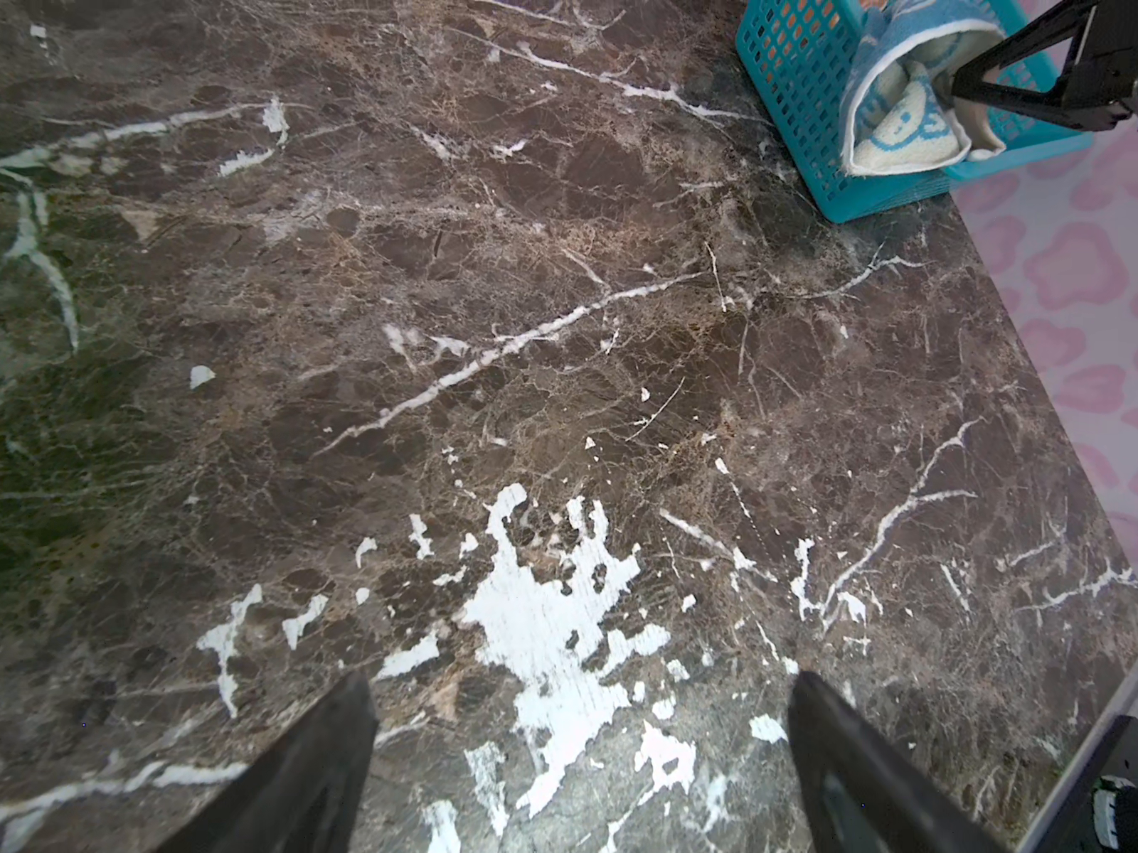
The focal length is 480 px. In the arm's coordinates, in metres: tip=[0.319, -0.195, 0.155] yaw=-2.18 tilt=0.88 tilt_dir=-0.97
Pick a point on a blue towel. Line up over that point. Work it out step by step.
Blue towel: at (910, 129)
Going straight down, the gripper lands at: (445, 648)
Error right in the image ~ 0.259 m
Error up in the image ~ 0.296 m
Image right, in the arm's axes = (cos(yaw), sin(yaw)) = (cos(-2.18), sin(-2.18)) = (-0.572, -0.820)
Image up, in the arm's axes = (-sin(yaw), cos(yaw)) = (0.820, -0.572)
Move = error right * image right + error up * image up = 0.259 * (-0.572, -0.820) + 0.296 * (0.820, -0.572) = (0.095, -0.382) m
Goal = tip + move = (0.319, -0.195) + (0.095, -0.382) = (0.414, -0.577) m
Length of the move = sqrt(0.095**2 + (-0.382)**2) = 0.394 m
Lined up before moving (within 0.02 m)? 0.394 >= 0.02, so no
